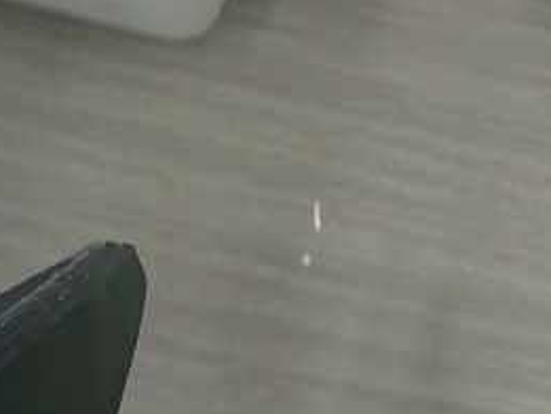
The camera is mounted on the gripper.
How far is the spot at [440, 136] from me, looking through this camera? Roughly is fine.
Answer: 13 in
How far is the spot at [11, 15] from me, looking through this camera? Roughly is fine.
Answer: 14 in
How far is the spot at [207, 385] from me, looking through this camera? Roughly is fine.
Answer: 12 in
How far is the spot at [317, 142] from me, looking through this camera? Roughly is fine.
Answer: 13 in
